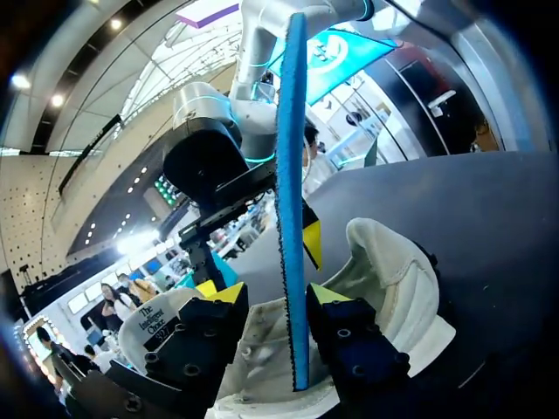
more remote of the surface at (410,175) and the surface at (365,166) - the surface at (365,166)
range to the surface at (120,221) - 502.0 cm
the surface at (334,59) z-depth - 96.4 cm
